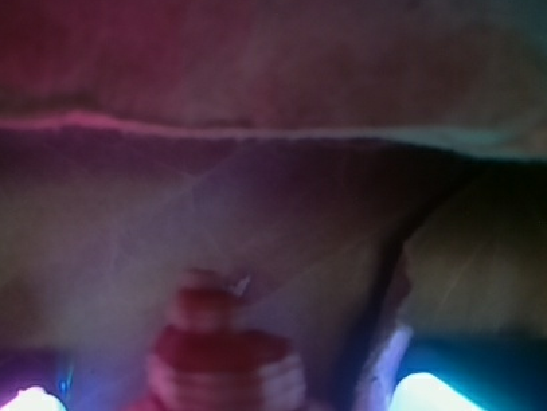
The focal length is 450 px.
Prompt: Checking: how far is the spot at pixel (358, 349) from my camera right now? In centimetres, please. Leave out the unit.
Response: 9

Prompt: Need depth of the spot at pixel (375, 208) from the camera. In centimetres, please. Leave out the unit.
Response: 9

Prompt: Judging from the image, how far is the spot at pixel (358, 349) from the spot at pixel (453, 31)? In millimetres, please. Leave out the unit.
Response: 69

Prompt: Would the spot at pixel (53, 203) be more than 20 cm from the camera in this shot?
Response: no

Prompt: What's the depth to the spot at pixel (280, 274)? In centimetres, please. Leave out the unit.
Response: 9

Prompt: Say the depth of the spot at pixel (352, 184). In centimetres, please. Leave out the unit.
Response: 9

